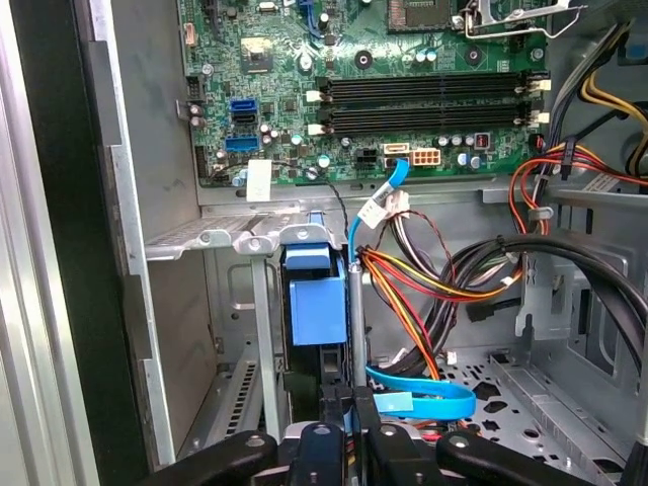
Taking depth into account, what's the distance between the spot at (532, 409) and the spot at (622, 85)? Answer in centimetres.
About 24.0 centimetres.
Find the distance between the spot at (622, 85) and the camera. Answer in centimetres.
About 28.8 centimetres.
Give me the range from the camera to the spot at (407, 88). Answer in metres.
About 0.272 metres.
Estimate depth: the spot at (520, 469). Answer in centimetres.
About 8.7 centimetres.
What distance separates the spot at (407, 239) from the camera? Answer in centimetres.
About 28.0 centimetres.
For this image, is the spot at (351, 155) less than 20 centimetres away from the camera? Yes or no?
No.
